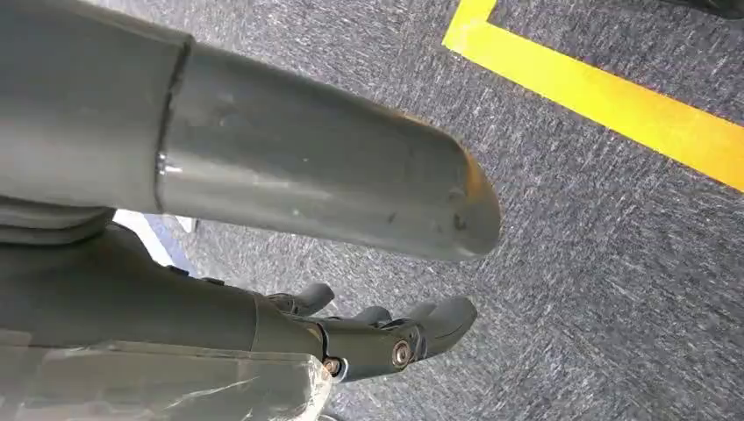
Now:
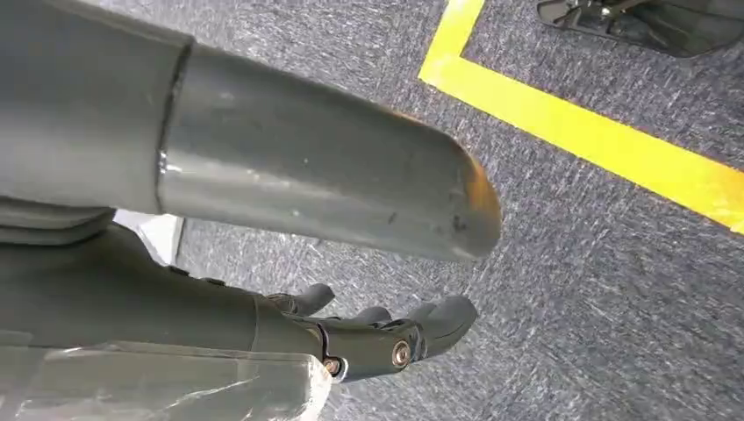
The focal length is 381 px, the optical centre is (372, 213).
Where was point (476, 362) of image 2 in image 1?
[490, 337]
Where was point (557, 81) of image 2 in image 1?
[590, 47]
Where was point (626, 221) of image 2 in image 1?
[656, 197]
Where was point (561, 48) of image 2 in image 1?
[597, 11]
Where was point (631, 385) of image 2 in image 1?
[649, 365]
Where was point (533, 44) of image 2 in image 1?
[567, 7]
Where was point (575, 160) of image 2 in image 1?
[605, 131]
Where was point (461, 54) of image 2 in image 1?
[489, 19]
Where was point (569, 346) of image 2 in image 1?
[587, 324]
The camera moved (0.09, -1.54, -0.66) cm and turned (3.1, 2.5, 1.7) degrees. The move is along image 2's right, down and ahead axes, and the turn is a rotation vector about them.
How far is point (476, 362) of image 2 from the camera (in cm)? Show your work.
In image 1: (490, 337)
Lens distortion: small
Corrected for the turn = (490, 337) rotated by (-3.1, -2.5, -1.7) degrees = (478, 355)
Shift in y = 355 - 362 = -7 px, too small to triangulate
Estimated depth ≈ 63.8 cm
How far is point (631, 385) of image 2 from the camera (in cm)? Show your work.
In image 1: (649, 365)
Lens distortion: small
Corrected for the turn = (649, 365) rotated by (-3.1, -2.5, -1.7) degrees = (635, 376)
Shift in y = 376 - 385 = -9 px, too small to triangulate
Estimated depth ≈ 50.5 cm
